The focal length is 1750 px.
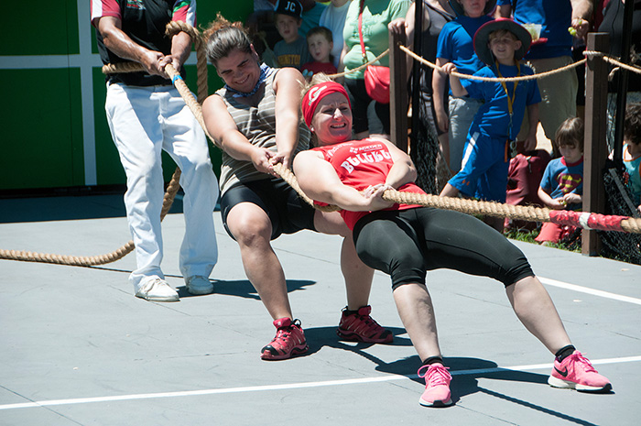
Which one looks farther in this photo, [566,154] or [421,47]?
[421,47]

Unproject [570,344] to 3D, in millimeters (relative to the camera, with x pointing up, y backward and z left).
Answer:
(-543, -7246, -1035)

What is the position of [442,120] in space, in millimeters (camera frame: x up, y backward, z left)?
(863, -16297, -1141)

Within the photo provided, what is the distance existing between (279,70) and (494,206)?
3.46m

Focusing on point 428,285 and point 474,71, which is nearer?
point 428,285

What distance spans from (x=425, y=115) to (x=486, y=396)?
9953 mm

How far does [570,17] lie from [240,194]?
7.15m

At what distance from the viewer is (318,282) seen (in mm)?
11727

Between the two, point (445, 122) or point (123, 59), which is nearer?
point (123, 59)

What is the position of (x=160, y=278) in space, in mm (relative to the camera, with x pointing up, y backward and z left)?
(-411, -10891, 997)

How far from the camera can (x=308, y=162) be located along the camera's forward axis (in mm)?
8109

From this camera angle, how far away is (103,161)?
20812 millimetres

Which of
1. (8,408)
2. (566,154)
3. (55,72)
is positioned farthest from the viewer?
(55,72)

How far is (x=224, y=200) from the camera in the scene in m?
9.23

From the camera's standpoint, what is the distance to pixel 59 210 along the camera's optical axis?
18.1 m

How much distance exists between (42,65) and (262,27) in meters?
2.96

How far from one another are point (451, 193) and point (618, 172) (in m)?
2.39

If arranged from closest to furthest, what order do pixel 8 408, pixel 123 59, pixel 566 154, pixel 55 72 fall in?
pixel 8 408
pixel 123 59
pixel 566 154
pixel 55 72

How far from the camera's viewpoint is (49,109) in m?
20.3

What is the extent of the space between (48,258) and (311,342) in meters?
4.16

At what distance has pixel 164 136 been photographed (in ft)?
37.8

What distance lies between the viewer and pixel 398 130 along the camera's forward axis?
16.5 m

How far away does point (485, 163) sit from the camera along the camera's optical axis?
47.9ft
